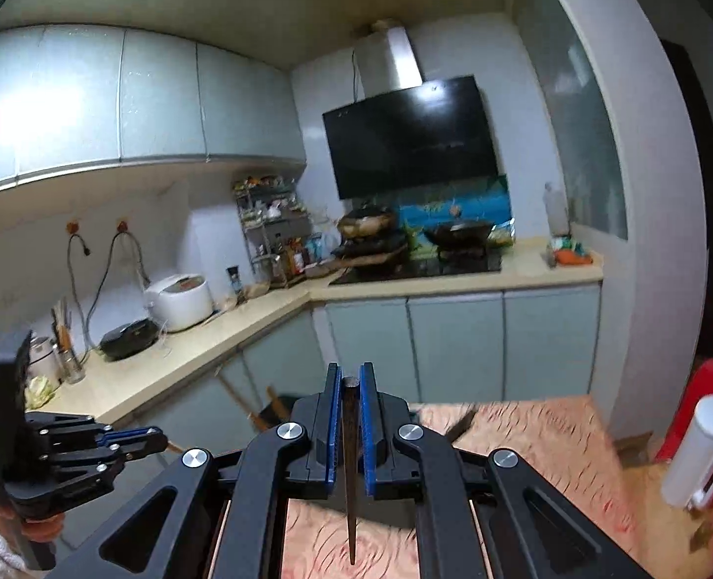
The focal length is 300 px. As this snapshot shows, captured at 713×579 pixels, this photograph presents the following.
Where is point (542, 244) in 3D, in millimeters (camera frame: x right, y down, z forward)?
(932, -230, 1308)

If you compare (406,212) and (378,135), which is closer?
(378,135)

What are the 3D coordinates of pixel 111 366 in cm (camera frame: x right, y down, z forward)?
(-88.8, 27.3, 81.1)

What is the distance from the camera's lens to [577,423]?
1.259 ft

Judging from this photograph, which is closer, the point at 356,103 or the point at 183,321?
the point at 183,321

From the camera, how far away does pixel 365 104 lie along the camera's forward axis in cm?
137.5

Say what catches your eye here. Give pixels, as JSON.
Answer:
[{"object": "dark wooden chopstick", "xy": [352, 489]}]

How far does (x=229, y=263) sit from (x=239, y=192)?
1.218ft

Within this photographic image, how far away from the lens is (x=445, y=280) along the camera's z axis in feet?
3.565

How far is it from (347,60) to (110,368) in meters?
1.934

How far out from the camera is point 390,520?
306 millimetres

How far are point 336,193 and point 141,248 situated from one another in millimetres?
1122

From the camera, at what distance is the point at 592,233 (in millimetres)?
871

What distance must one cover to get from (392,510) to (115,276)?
142.9 centimetres

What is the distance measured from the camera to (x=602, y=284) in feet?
2.646

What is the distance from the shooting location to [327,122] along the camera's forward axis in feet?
4.867

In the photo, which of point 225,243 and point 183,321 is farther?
point 225,243

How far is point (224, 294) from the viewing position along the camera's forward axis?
1.351 m
